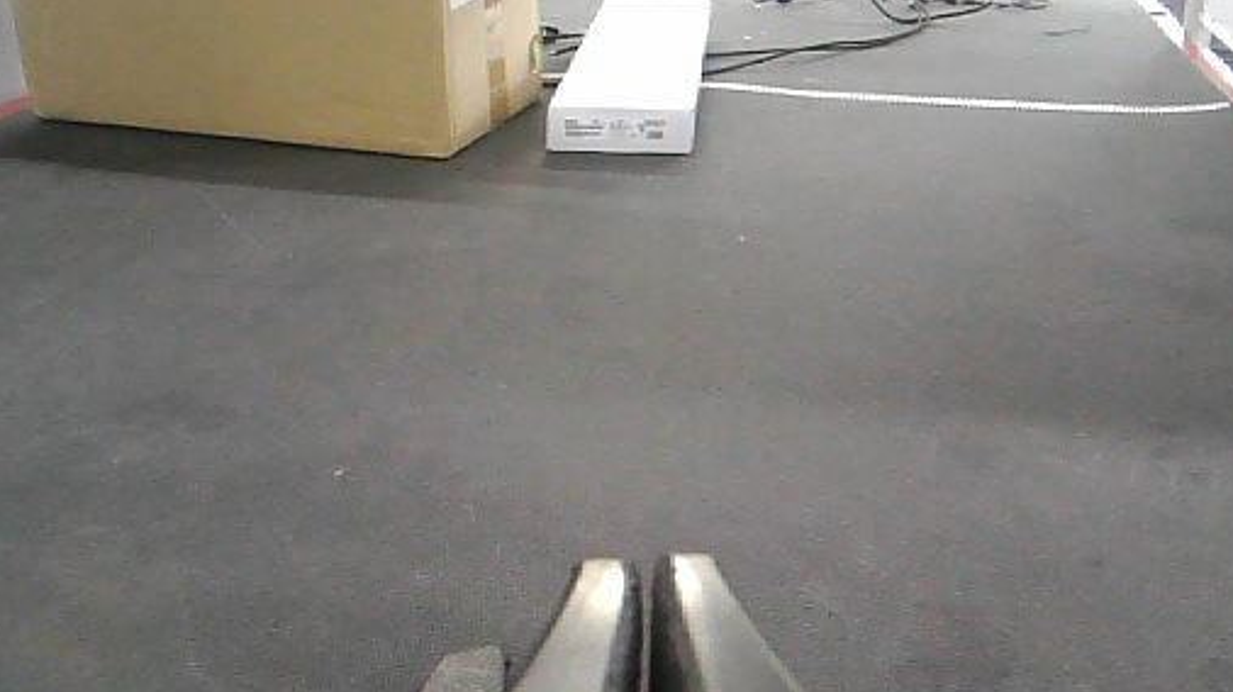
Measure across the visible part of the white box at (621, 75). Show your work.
Physical size ≈ 13.5 cm
Opposite edges: (566, 75), (700, 75)
Size in pixels = 700 - 566 = 134 px
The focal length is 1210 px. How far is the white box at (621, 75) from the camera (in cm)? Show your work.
Depth = focal length * physical size / size in pixels = 1210 * 13.5 / 134 = 121.9 cm
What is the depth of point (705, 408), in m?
0.689
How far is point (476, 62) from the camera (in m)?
1.150
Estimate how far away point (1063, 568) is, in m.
0.552
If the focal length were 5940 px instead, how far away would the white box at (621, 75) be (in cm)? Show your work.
Depth = focal length * physical size / size in pixels = 5940 * 13.5 / 134 = 598.4 cm
